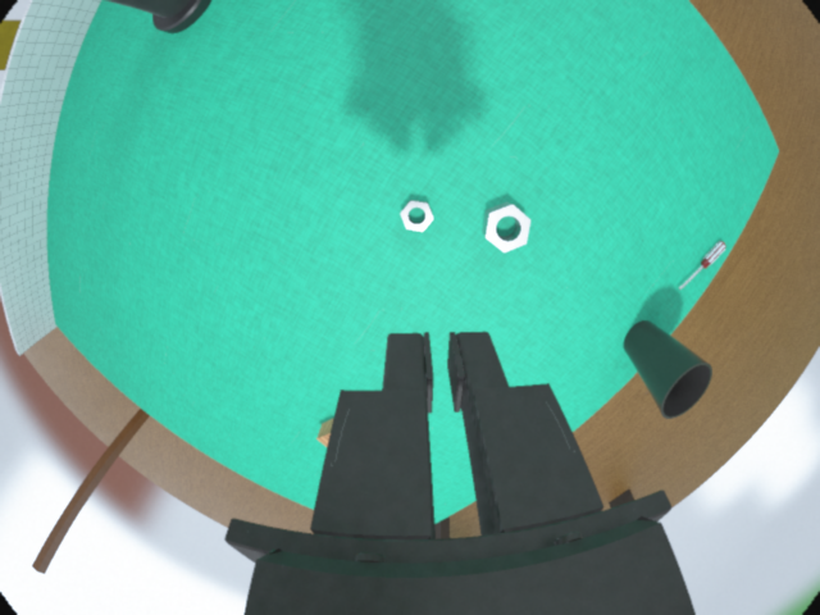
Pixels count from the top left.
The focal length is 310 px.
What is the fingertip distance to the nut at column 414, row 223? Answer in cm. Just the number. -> 18.6
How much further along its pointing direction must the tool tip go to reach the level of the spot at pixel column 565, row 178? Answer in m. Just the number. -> 0.189
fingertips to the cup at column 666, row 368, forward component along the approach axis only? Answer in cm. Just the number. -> 8.4
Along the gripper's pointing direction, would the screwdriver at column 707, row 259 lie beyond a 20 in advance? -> no
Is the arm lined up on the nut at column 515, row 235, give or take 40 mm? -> no
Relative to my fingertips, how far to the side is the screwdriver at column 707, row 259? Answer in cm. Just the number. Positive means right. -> +36.7
